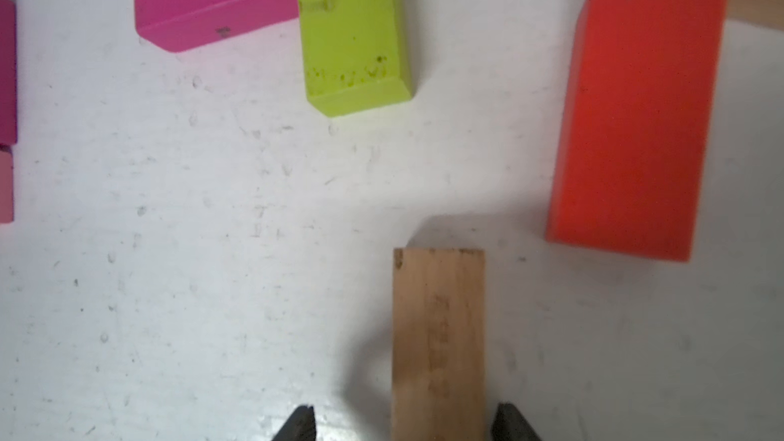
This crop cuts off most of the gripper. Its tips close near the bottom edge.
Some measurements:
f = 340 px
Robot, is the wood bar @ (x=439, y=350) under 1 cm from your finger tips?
no

